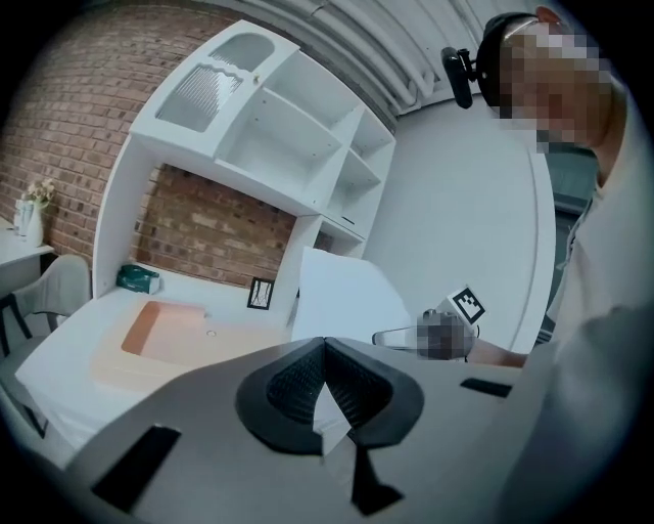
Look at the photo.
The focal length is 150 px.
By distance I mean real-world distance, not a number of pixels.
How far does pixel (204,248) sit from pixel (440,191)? 138 cm
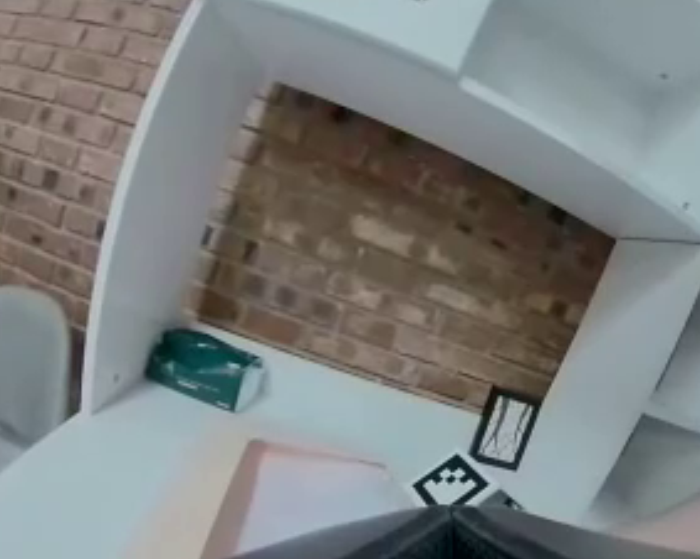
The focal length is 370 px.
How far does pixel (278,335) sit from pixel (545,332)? 55 cm
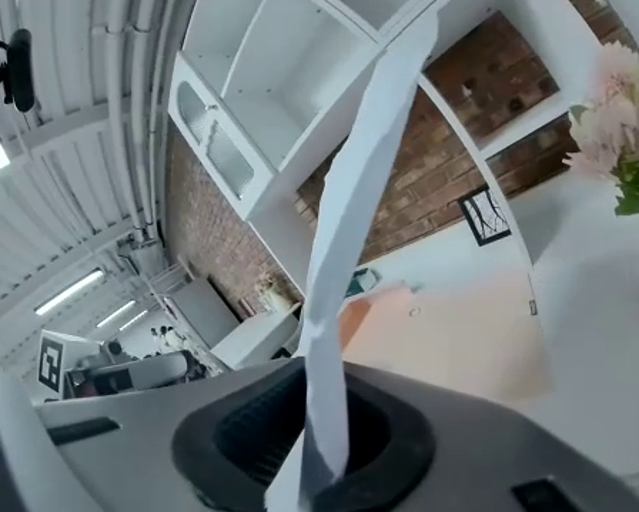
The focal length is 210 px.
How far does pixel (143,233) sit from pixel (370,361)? 342 cm
